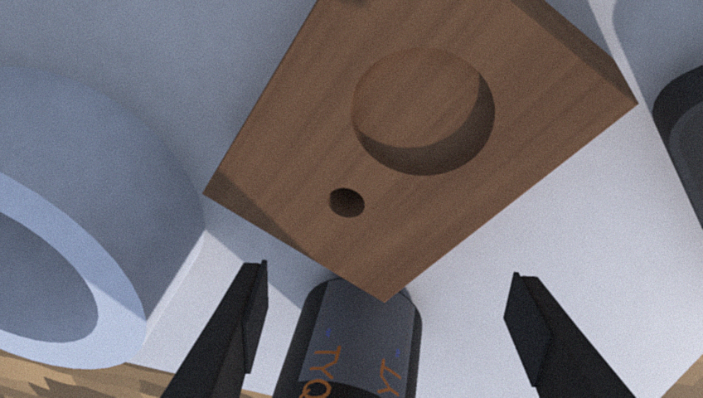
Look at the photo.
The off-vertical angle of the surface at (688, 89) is 0 deg.
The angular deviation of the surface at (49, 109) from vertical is 0 deg.
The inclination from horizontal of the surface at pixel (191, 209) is 90 deg.
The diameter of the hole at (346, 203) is 1.1 cm.
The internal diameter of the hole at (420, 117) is 3.6 cm.
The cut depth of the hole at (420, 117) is 0.4 cm.
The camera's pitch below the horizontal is 50 deg.
